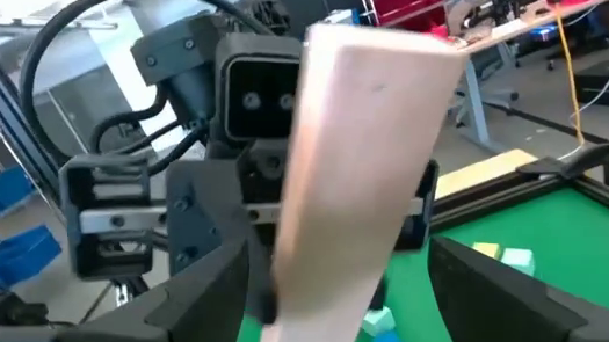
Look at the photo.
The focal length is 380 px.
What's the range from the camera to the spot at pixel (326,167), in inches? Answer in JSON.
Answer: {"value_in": 3.5}
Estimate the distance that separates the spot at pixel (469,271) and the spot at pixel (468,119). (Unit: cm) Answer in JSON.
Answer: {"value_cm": 321.4}
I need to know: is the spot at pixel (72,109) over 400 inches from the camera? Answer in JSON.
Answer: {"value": false}
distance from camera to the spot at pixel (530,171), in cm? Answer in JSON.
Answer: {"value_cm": 61.4}
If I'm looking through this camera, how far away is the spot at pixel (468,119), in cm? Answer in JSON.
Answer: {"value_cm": 300.8}
